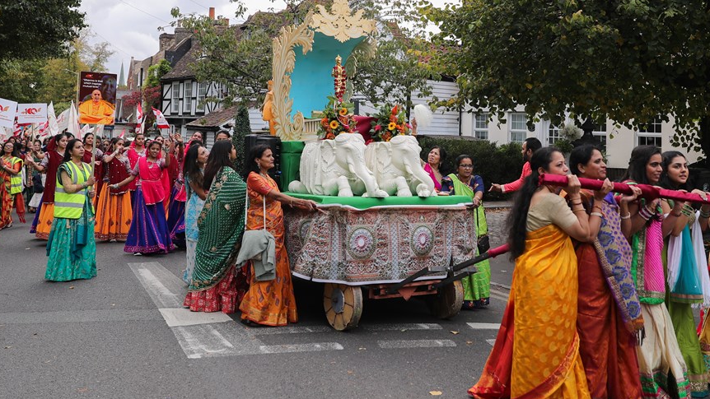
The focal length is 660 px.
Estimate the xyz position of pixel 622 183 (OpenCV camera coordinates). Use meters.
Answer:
(1.71, -0.10, 4.25)

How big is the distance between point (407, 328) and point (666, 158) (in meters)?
2.94

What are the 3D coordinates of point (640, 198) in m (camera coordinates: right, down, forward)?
(1.92, -0.01, 4.47)

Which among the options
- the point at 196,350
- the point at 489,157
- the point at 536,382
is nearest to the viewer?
the point at 536,382

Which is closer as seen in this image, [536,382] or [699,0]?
[536,382]

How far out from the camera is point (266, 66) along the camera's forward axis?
23.2 m

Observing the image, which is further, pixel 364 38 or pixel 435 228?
pixel 364 38

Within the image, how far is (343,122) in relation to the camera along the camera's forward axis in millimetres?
7037

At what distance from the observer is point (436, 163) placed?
7.82 m

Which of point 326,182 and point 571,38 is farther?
point 571,38

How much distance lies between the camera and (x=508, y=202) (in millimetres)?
21153

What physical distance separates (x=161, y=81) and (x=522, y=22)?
42065 millimetres

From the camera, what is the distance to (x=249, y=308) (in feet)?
21.4

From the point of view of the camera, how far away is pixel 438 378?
5105 mm

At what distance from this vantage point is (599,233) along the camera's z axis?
4.17m

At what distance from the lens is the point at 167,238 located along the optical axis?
1137cm

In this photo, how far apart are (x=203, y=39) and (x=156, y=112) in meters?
8.01

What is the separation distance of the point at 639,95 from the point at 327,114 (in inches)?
299

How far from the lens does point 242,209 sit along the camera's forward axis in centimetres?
682

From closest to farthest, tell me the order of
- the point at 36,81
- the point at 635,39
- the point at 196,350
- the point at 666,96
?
the point at 196,350, the point at 635,39, the point at 666,96, the point at 36,81

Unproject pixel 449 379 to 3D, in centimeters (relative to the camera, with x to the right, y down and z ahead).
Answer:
(72, 138, 509)

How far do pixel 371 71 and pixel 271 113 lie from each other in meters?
15.4

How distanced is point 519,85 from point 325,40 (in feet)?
14.3
